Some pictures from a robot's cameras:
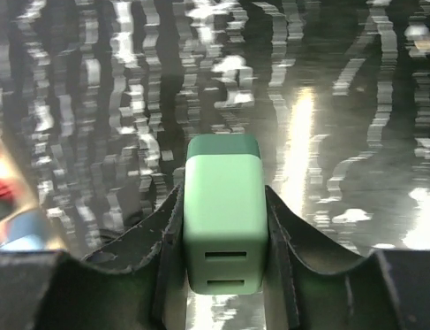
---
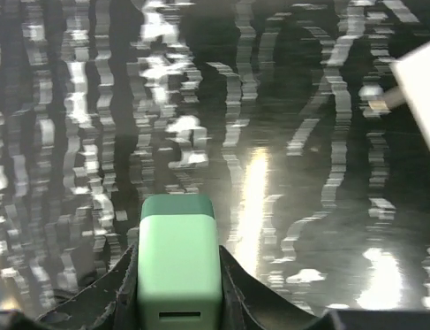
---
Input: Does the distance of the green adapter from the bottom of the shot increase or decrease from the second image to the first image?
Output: increase
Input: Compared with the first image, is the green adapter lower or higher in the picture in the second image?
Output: lower
